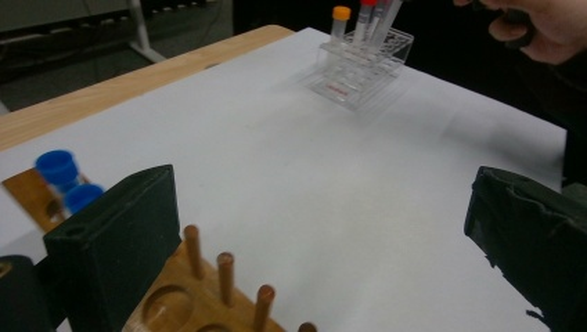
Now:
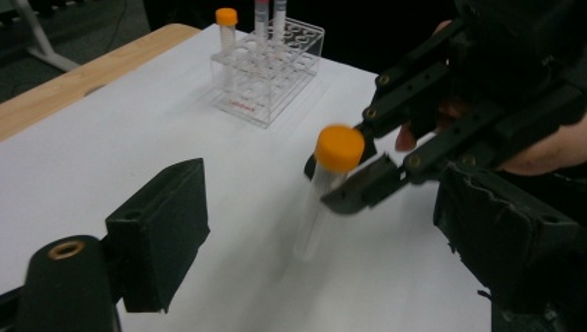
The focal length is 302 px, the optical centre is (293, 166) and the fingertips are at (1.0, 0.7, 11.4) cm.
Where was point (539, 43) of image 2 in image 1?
out of view
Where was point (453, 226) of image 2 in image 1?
[556, 100]
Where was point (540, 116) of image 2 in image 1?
out of view
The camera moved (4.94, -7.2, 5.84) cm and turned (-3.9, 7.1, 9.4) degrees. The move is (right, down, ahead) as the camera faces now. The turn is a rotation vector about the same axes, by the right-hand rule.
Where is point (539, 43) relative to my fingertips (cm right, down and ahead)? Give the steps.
In image 1: out of view, so can't triangulate
Depth ≈ 11.7 cm
Right of the camera = (x − centre x) × depth / focal length = (539 − 293) × 11.7 / 302 = 9.5 cm
Down from the camera = (y − centre y) × depth / focal length = (43 − 166) × 11.7 / 302 = -4.8 cm
From the fingertips = (right, down, depth) − fingertips = (9.5, -4.8, 11.7) − (1.0, 0.7, 11.4) = (8.5, -5.5, 0.3) cm
If I closed now, would that point be between the fingertips? no
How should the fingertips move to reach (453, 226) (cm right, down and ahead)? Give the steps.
In image 1: (556, 100)
Lens distortion: small
Corrected for the turn = (556, 100) rotated by (3.9, -7.1, -9.4) degrees = (487, 49)
Shift in y = 49 − 226 = -177 px
Pixels from centre = 49 − 166 = -117 px
Depth = (focal length × move down − pixels from centre × move ahead) / shift = (302 × (-7.2) − (-117) × 5.84) / (-177) = (-2174.4 − (-683.28)) / (-177) = -1491.12 / (-177) = 8.4 cm
Right of the camera = (x − centre x) × depth / focal length = (453 − 293) × 8.4 / 302 = 4.5 cm
Down from the camera = (y − centre y) × depth / focal length = (226 − 166) × 8.4 / 302 = 1.7 cm
From the fingertips = (right, down, depth) − fingertips = (4.5, 1.7, 8.4) − (1.0, 0.7, 11.4) = (3.5, 1.0, -3.0) cm
If I closed now, would that point be between the fingertips? maybe
